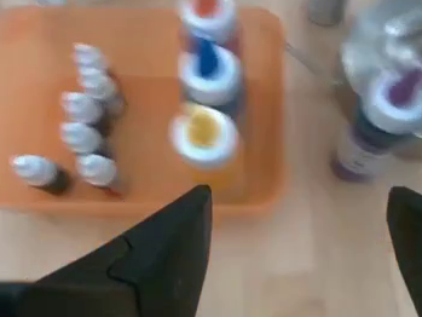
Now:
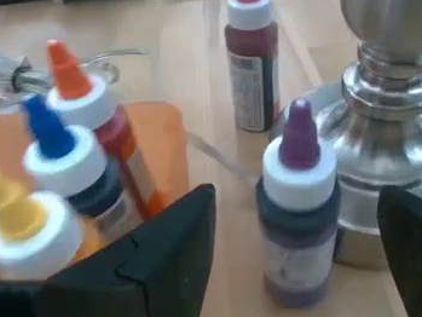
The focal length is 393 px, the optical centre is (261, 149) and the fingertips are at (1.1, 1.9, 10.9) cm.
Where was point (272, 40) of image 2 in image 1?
out of view
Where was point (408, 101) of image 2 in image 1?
out of view
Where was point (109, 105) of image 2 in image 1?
[233, 22]
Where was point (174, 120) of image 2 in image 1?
[273, 27]
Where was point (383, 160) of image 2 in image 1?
out of view
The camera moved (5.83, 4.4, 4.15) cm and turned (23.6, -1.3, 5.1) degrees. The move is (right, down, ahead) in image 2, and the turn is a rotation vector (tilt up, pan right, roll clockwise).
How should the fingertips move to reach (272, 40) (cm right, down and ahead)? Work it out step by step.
Same point in image 1: out of view, so can't triangulate
Depth by eye ≈ 24.7 cm
Right of the camera = (x - centre x) * depth / focal length = (272 - 261) * 24.7 / 393 = 0.7 cm
Down from the camera = (y - centre y) * depth / focal length = (40 - 149) * 24.7 / 393 = -6.9 cm
Offset = (right, down, depth) - fingertips = (0.7, -6.9, 24.7) - (1.1, 1.9, 10.9) = (-0.4, -8.8, 13.8) cm
Would closing now pinch that exact spot? no
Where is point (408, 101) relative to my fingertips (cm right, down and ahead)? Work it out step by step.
Same point in image 1: out of view, so can't triangulate
Depth by eye ≈ 19.0 cm
Right of the camera = (x - centre x) * depth / focal length = (408 - 261) * 19.0 / 393 = 7.1 cm
Down from the camera = (y - centre y) * depth / focal length = (101 - 149) * 19.0 / 393 = -2.3 cm
Offset = (right, down, depth) - fingertips = (7.1, -2.3, 19.0) - (1.1, 1.9, 10.9) = (6.0, -4.2, 8.1) cm
Would closing now pinch that exact spot? no
